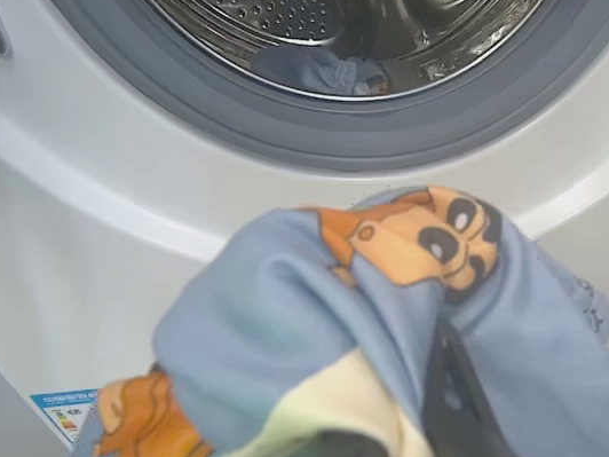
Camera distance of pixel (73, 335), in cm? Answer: about 45.8 centimetres
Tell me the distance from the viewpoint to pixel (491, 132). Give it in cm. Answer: about 32.5 centimetres
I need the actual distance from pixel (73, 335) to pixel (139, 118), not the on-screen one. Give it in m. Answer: about 0.203 metres
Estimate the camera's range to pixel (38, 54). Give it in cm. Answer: about 32.1 centimetres
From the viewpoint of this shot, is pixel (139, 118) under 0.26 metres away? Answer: no
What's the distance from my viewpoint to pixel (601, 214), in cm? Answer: about 32.4 centimetres
